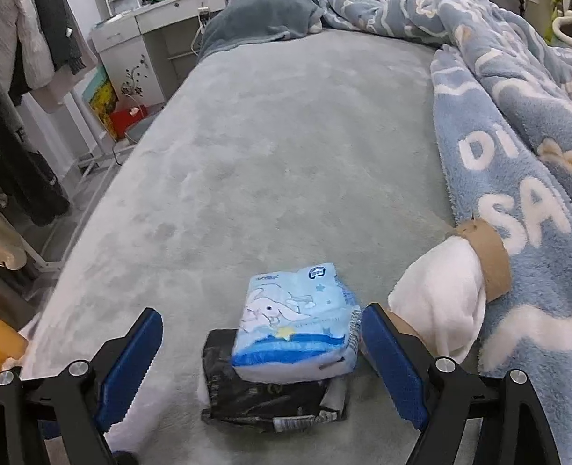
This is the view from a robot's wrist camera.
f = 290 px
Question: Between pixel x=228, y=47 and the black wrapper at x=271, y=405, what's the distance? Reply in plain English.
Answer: Roughly 872 mm.

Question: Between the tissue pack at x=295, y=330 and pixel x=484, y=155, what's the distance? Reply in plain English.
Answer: Roughly 203 mm.

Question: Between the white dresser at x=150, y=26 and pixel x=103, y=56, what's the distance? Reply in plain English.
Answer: Roughly 335 mm.

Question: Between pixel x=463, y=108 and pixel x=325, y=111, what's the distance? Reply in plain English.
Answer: Roughly 172 mm.

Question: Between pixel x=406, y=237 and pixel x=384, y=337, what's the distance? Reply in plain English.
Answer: Roughly 119 mm.

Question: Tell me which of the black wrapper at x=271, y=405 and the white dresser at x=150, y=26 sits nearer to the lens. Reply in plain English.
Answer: That would be the black wrapper.

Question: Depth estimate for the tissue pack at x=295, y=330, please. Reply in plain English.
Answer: Roughly 122 mm.

